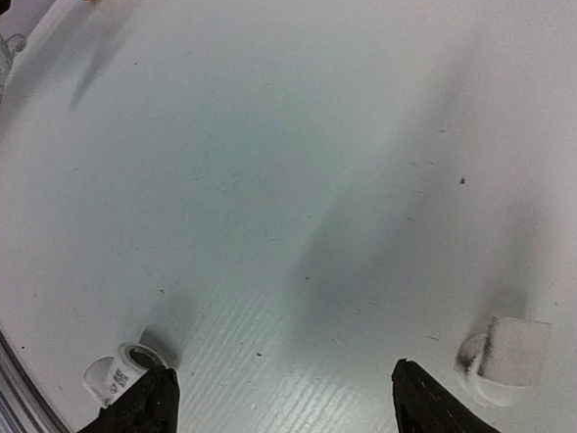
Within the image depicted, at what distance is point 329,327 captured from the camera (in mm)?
194

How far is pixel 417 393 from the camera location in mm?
81

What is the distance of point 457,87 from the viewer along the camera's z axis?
20.4 cm

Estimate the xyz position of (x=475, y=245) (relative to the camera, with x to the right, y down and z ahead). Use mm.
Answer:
(113, 18, 182)

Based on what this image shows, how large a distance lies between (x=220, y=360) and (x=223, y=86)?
0.202 meters

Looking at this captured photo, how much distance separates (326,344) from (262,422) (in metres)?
0.069

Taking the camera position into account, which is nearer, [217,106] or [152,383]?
[152,383]

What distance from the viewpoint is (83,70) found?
313mm

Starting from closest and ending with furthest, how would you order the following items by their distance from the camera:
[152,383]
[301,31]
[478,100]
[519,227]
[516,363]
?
[152,383] < [516,363] < [519,227] < [478,100] < [301,31]

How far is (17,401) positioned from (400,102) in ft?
1.480

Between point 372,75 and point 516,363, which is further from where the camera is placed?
point 372,75

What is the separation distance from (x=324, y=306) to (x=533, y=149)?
6.83 inches

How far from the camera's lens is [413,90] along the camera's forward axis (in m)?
0.211

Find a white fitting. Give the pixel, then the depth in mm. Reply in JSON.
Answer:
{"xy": [510, 363], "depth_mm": 118}

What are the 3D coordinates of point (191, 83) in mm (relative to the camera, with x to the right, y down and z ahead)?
(-81, -111, 260)

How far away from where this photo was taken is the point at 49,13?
1.290ft

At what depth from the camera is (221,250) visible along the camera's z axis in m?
0.221

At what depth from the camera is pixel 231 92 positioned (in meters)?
0.247
